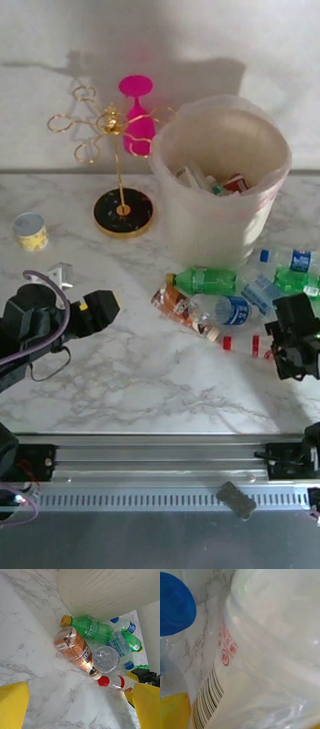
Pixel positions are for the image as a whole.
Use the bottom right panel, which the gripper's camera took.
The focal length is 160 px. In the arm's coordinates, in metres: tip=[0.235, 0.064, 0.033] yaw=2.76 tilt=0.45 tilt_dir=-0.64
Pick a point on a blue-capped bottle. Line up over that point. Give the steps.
Blue-capped bottle: pixel (161, 603)
Going straight down, the gripper lands at: (257, 682)
Offset right in the picture ≈ -0.037 m
Offset up in the picture ≈ 0.057 m
Picture right, in the arm's axes = (cos(yaw), sin(yaw)) = (cos(2.76), sin(2.76)) = (-0.928, 0.372)
Picture up, in the arm's axes = (-sin(yaw), cos(yaw)) = (-0.372, -0.928)
Move = offset right × picture right + offset up × picture up = -0.037 × (-0.928, 0.372) + 0.057 × (-0.372, -0.928) = (0.013, -0.067) m
Target = tip + move = (0.235, 0.064) + (0.013, -0.067) = (0.248, -0.003) m
Length of the move = √(0.013² + (-0.067)²) = 0.068 m
Lined up already (within 0.02 m)? 0.068 ≥ 0.02, so no
